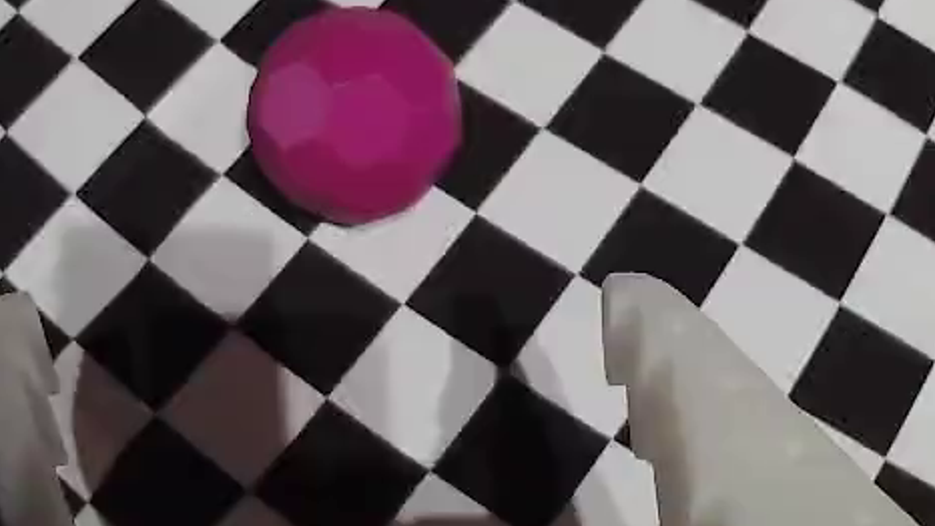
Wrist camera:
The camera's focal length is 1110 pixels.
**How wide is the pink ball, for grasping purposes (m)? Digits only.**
0.034

